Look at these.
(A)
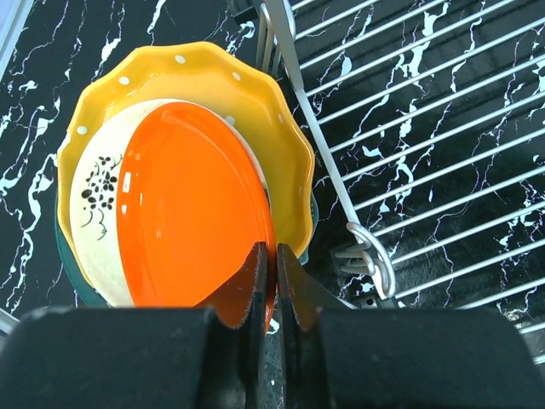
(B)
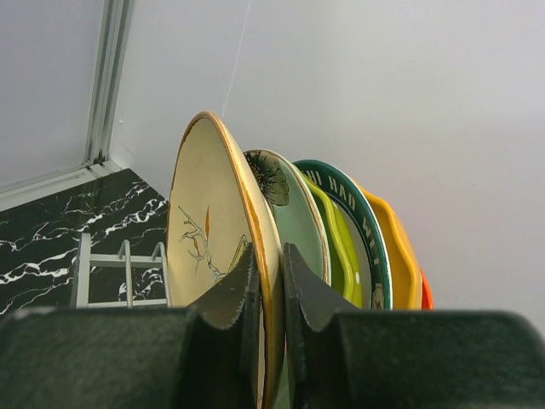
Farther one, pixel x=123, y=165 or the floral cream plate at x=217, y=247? pixel x=123, y=165
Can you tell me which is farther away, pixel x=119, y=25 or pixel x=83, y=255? pixel x=119, y=25
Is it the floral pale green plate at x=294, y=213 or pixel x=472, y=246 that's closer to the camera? floral pale green plate at x=294, y=213
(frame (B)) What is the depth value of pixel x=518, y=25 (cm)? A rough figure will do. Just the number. 33
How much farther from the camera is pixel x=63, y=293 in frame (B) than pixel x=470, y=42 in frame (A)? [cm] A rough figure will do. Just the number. 18
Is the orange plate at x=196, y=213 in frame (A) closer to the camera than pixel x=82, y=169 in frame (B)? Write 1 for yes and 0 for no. 1
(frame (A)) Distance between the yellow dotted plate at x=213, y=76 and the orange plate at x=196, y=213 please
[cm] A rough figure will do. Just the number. 10
